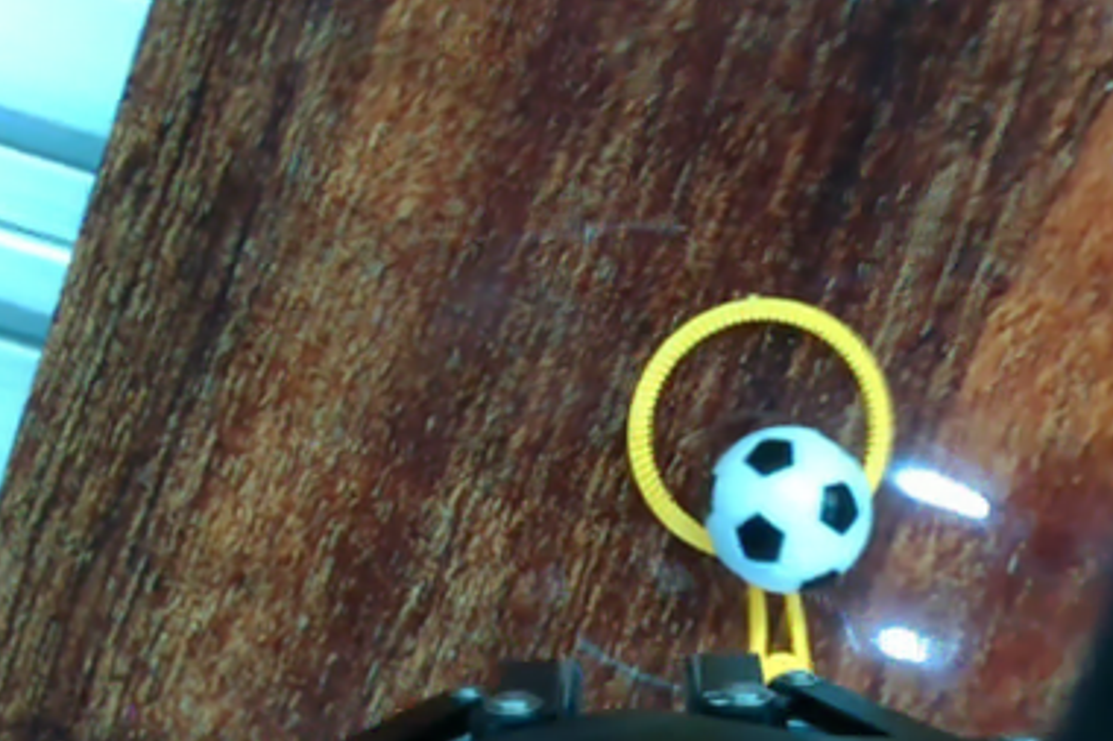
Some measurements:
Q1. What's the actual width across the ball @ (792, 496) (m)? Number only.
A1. 0.033

